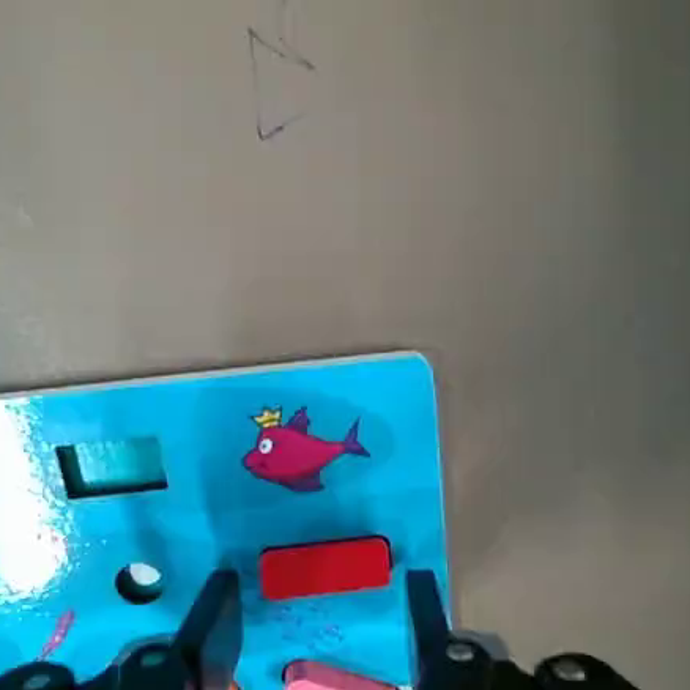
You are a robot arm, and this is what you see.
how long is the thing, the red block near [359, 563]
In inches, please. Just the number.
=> 1.3
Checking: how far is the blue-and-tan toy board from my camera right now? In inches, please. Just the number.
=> 6.0
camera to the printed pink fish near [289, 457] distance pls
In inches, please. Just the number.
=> 6.1
